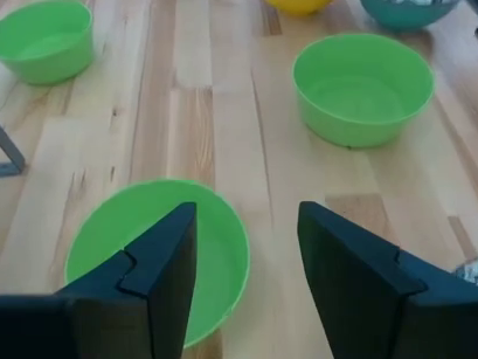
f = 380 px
Confirm or deny: the plain green bowl at pixel (361,75) is wider than 7.7 centimetres. Answer yes or no.
yes

Could you estimate how far the bright green bowl at pixel (40,40) is from the camera?
47.6 centimetres

Could you estimate how far the plain green bowl at pixel (361,75) is from the camera?
38.5 centimetres

